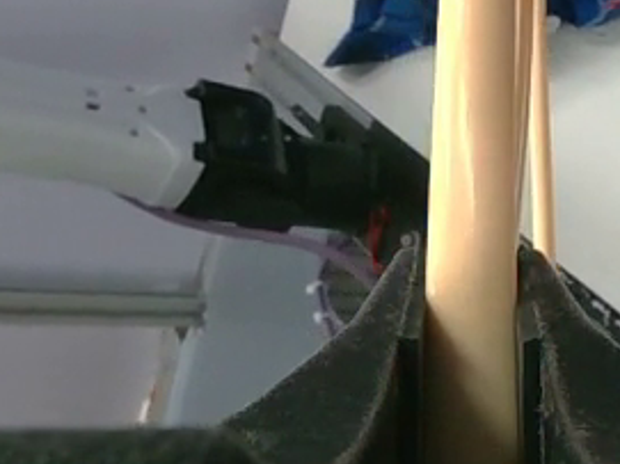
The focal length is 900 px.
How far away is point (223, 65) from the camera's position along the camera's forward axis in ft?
2.93

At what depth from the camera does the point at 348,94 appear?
0.72 metres

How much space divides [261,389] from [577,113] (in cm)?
44.3

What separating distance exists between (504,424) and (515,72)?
4.9cm

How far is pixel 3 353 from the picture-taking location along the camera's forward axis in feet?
3.13

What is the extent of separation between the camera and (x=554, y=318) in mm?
106

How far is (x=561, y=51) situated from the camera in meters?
0.48

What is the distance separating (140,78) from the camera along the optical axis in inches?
34.37

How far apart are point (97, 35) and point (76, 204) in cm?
16.1

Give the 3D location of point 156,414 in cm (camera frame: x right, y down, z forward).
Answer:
(-16.6, 20.3, 107.0)

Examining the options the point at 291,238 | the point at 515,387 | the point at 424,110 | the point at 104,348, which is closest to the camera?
the point at 515,387

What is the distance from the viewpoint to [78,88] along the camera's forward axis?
0.54m

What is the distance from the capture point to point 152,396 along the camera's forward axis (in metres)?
1.08

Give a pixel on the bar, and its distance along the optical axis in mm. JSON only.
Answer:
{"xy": [479, 19], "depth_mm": 122}

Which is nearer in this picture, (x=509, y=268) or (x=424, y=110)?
(x=509, y=268)

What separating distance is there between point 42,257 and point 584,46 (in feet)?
1.97

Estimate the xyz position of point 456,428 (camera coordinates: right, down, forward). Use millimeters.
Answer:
(17, 23, 105)

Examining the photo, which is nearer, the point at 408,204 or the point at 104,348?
the point at 408,204
